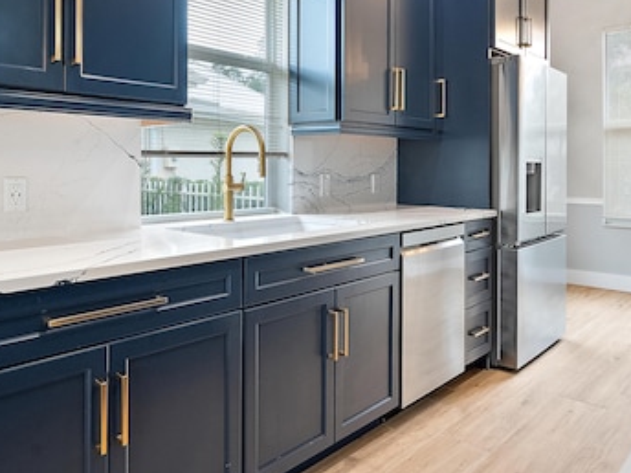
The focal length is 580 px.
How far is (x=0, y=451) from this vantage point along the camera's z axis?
1334 millimetres

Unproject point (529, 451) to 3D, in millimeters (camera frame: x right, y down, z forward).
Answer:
(890, 901, 2618)

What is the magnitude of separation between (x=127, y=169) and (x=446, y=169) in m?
2.08

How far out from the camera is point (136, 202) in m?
2.28

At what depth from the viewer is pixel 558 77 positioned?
388 centimetres

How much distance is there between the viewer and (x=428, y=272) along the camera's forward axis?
290 centimetres

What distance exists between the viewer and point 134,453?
161cm

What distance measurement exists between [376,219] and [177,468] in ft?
5.09

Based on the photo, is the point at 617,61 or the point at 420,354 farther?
the point at 617,61

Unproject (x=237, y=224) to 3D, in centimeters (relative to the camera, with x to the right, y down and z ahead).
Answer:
(-37, -6, 269)

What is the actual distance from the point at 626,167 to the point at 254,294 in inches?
192

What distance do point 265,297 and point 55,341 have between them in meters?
0.76

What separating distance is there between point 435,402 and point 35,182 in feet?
7.29

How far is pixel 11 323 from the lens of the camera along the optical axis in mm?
1316

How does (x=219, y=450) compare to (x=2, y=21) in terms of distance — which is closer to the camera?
(x=2, y=21)

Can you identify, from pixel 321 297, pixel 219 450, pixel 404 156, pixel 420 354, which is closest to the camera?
pixel 219 450

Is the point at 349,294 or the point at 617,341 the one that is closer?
the point at 349,294

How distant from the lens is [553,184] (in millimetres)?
3871

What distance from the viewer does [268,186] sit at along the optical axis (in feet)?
10.3

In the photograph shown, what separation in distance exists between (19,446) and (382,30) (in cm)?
257

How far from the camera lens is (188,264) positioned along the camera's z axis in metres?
1.68

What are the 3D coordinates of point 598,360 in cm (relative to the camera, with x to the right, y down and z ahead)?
(174, 75, 383)

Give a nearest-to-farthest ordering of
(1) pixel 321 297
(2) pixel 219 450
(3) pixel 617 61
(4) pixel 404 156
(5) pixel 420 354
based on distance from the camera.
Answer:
(2) pixel 219 450
(1) pixel 321 297
(5) pixel 420 354
(4) pixel 404 156
(3) pixel 617 61
